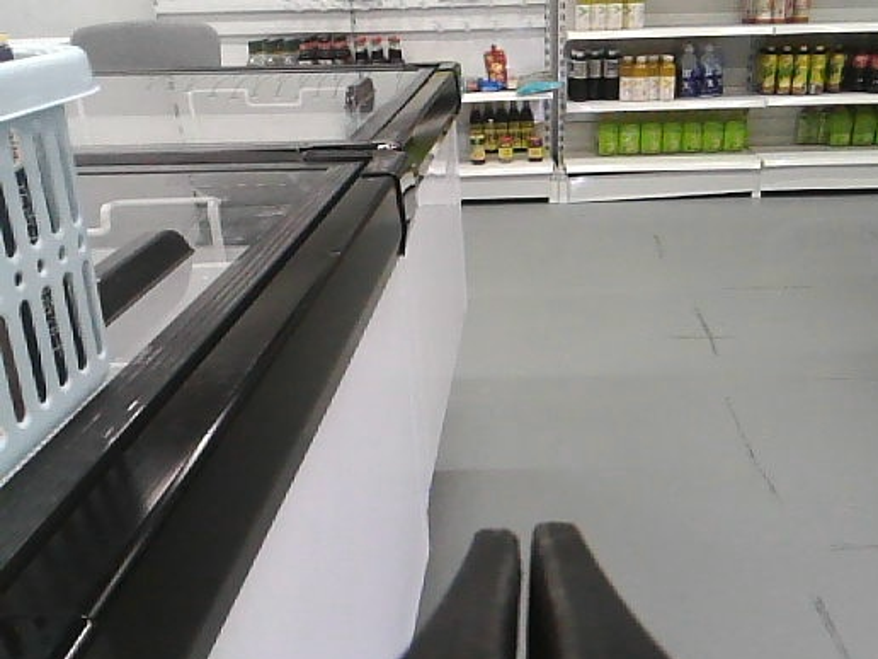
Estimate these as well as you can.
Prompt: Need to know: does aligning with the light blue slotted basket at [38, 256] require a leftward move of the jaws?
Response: yes

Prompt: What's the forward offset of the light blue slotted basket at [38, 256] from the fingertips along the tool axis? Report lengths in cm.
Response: Roughly 23.9 cm ahead of the tips.

